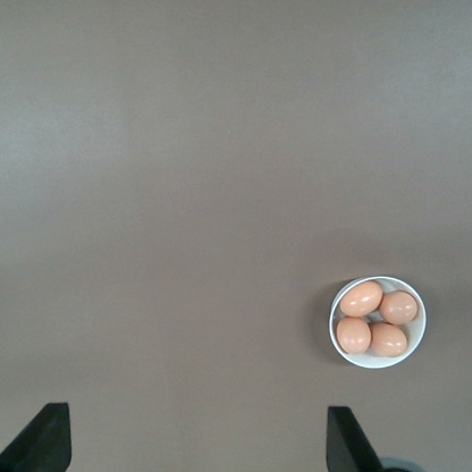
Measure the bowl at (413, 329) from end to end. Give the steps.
True span ≈ 11.7 cm
Edge pixels: (329, 322), (426, 322)
Span in the image = 426 - 329 = 97 px
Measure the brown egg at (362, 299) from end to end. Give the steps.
True span ≈ 5.7 cm
Edge pixels: (343, 311), (382, 288)
Span in the image = √((382 - 343)² + (311 - 288)²) = 45 px
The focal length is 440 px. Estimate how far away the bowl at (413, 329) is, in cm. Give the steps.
Depth = focal length · true span / span in the image = 440 · 11.7 / 97 = 53.1 cm
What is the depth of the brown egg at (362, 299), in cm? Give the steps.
Depth = focal length · true span / span in the image = 440 · 5.7 / 45 = 55.7 cm
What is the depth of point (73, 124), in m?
0.539
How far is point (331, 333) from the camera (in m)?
0.546
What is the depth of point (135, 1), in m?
0.512
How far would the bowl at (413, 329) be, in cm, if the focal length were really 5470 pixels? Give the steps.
Depth = focal length · true span / span in the image = 5470 · 11.7 / 97 = 659.8 cm
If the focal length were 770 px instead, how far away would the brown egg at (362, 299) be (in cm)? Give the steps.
Depth = focal length · true span / span in the image = 770 · 5.7 / 45 = 97.5 cm
